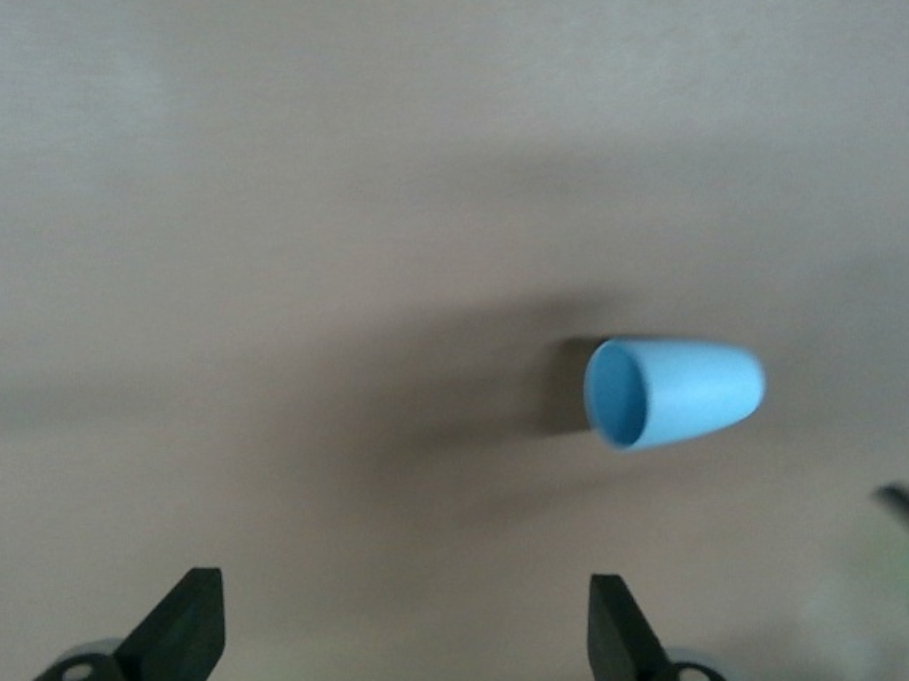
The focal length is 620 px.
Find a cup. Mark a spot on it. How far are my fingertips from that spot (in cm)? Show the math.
Where the fingertips would meet: at (406, 608), depth ≈ 16.4 cm
Cup: at (653, 391), depth ≈ 40.0 cm
Ahead = object depth - fingertip depth = 40.0 - 16.4 = 23.6 cm
Right of the fingertips ≈ 14.4 cm
Down from the fingertips ≈ -5.1 cm
Straight-line distance = √(ahead² + right² + down²) = √(23.6² + 14.4² + (-5.1)²) = 28.1 cm
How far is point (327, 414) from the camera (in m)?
0.43
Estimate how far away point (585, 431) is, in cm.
48.5
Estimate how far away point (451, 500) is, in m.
0.48
